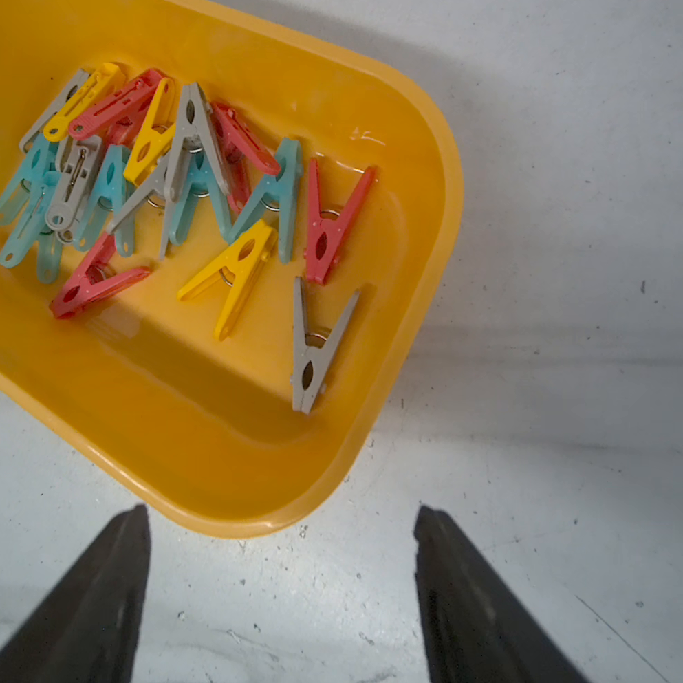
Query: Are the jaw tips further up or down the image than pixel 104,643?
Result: Up.
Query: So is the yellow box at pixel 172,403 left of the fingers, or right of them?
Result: Left.
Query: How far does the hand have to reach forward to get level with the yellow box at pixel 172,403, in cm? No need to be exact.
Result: 11 centimetres.
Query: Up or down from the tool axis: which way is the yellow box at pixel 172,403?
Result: Down.
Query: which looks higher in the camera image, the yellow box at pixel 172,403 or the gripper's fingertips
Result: The yellow box at pixel 172,403.
